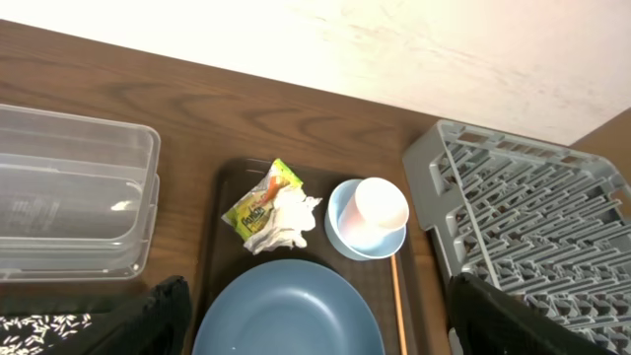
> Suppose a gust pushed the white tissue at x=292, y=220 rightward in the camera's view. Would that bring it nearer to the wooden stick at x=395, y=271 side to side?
yes
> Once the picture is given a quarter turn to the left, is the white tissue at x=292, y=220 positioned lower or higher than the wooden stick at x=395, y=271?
lower
